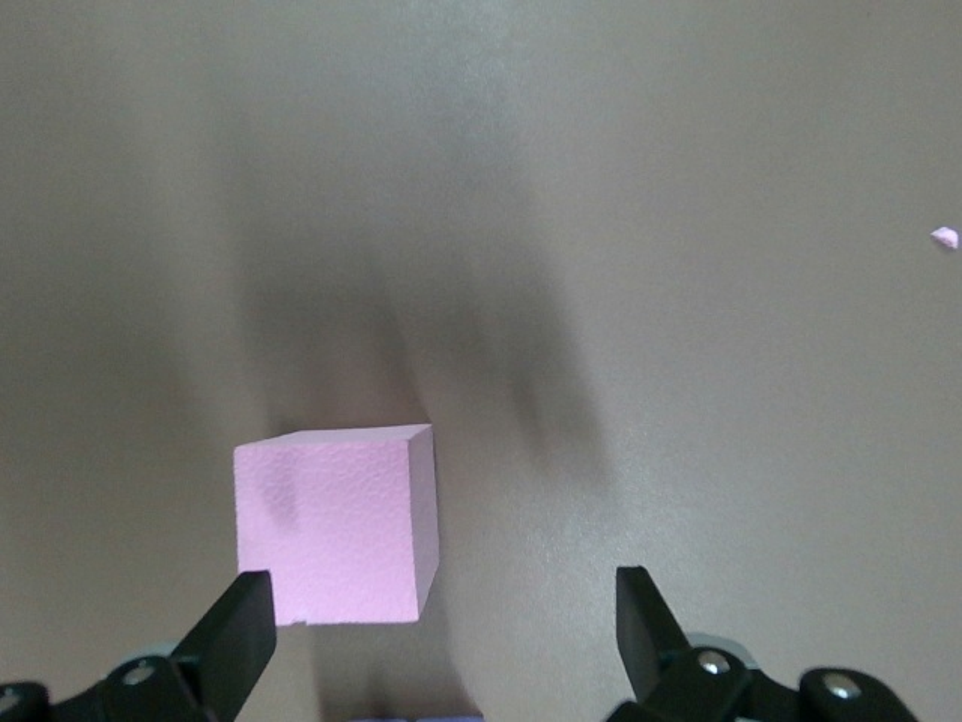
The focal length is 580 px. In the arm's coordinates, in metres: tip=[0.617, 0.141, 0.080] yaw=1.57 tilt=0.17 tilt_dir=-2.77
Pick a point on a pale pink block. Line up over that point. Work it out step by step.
Pale pink block: pixel (335, 504)
Spot straight below the gripper: (470, 510)
Error right in the image ≈ -0.038 m
Error up in the image ≈ 0.016 m
Image right, in the arm's axes = (cos(yaw), sin(yaw)) = (cos(1.57), sin(1.57)) = (0.001, 1.000)
Image up, in the arm's axes = (-sin(yaw), cos(yaw)) = (-1.000, 0.001)
Move = error right × image right + error up × image up = -0.038 × (0.001, 1.000) + 0.016 × (-1.000, 0.001) = (-0.016, -0.038) m
Target = tip + move = (0.617, 0.141) + (-0.016, -0.038) = (0.601, 0.103) m
Distance to move = √((-0.016)² + (-0.038)²) = 0.041 m
Lined up already (within 0.02 m)? 0.041 ≥ 0.02, so no
